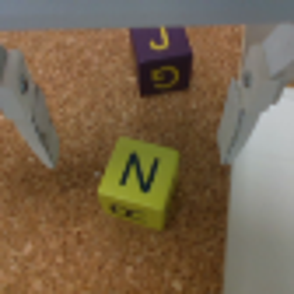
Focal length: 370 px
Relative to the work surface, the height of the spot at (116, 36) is 0.0 inches.
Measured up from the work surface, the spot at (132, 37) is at 1.3 inches.
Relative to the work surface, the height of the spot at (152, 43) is 1.4 inches.
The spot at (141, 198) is 1.3 inches above the work surface.
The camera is 8.0 inches above the work surface.
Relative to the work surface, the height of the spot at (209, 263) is 0.0 inches.
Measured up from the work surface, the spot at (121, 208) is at 0.8 inches.
